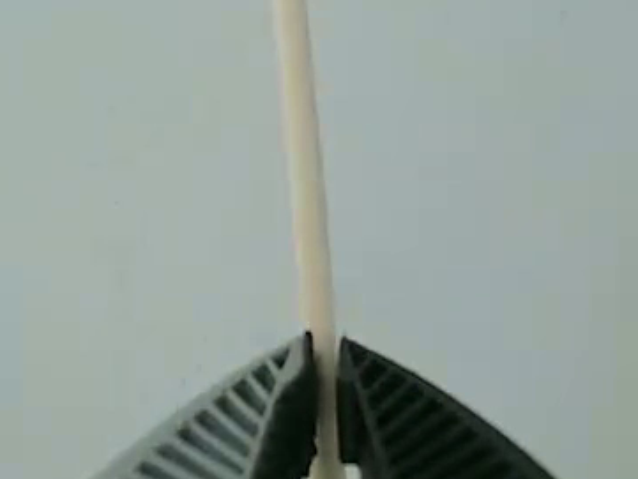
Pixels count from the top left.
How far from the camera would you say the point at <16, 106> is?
14.2 inches.
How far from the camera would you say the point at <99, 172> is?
14.5 inches.
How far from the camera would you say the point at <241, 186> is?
14.8 inches.
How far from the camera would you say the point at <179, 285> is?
14.9 inches.
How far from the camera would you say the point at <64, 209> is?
14.5 inches.
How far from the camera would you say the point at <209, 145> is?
14.6 inches.
